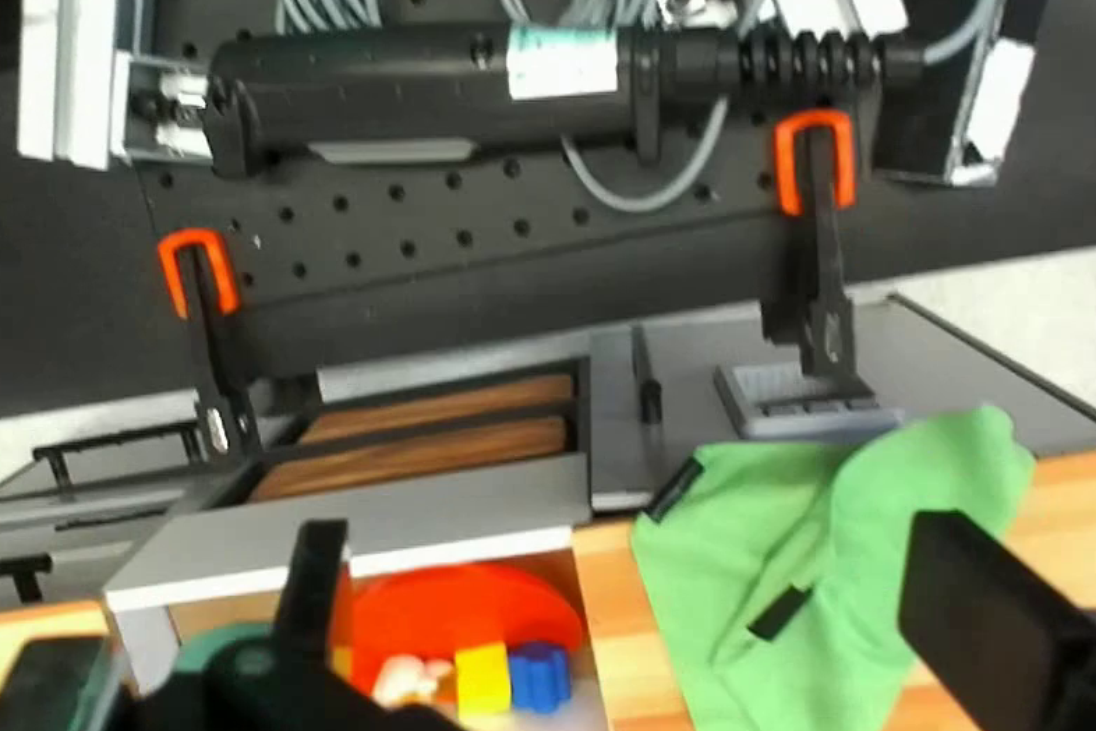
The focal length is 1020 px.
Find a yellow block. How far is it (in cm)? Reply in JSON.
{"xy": [480, 664], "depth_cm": 76.0}
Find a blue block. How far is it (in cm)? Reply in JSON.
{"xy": [536, 660], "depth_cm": 74.3}
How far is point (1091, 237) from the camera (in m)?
0.41
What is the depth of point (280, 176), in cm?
44.9
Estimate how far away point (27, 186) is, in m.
0.49
